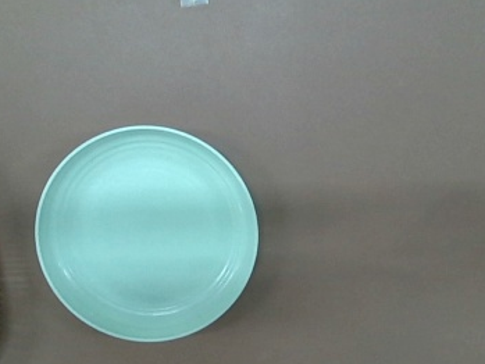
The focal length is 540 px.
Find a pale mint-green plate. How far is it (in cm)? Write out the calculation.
Location: (148, 220)
Opposite edges: (36, 234), (257, 234)
Span in pixels = 257 − 36 = 221 px
True span ≈ 19.7 cm
Depth = focal length × true span / span in pixels = 540 × 19.7 / 221 = 48.1 cm
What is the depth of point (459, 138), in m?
0.49
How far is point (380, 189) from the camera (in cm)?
49.6
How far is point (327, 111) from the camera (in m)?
0.48
